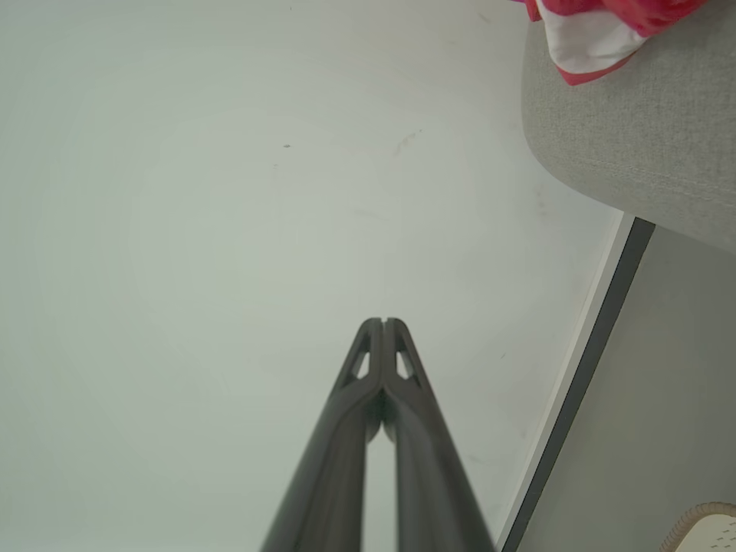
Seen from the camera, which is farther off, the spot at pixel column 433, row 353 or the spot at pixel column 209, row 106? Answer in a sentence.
It's the spot at pixel column 433, row 353.
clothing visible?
yes
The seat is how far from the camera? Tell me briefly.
Maybe 17.5 centimeters.
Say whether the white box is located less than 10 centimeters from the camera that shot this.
I'd need a view that shows the white box, and this one doesn't.
